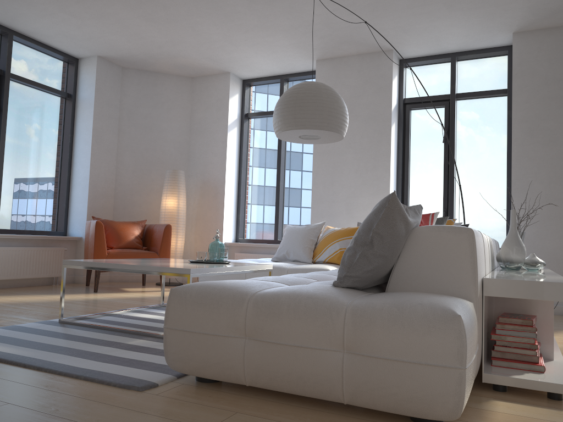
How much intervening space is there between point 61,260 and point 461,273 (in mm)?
5248

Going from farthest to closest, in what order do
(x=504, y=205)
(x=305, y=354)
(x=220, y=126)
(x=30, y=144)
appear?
1. (x=220, y=126)
2. (x=30, y=144)
3. (x=504, y=205)
4. (x=305, y=354)

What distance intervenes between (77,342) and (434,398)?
6.63 feet

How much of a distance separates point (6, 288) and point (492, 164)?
571 cm

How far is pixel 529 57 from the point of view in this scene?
206 inches

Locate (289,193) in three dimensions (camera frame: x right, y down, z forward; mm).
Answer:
(112, -251, 6853)

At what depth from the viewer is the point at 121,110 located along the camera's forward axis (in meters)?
6.81

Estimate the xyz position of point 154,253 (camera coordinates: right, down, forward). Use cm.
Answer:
(-148, 50, 568)

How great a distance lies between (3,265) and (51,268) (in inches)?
24.8

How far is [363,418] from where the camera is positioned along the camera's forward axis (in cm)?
175

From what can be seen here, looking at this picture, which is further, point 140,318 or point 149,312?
point 149,312

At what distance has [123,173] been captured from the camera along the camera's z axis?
6.78 meters

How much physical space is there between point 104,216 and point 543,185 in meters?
5.34

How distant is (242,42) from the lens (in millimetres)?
5842

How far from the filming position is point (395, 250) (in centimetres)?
214

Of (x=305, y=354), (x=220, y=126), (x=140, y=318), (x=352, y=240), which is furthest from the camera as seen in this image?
(x=220, y=126)

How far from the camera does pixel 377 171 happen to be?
19.2 ft

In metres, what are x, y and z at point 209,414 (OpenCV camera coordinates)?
(-0.26, 0.73, 1.74)

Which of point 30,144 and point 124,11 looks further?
point 30,144

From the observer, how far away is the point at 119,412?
172cm

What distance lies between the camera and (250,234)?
7072 mm

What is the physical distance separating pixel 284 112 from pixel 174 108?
383 centimetres

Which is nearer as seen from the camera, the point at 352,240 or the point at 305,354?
the point at 305,354
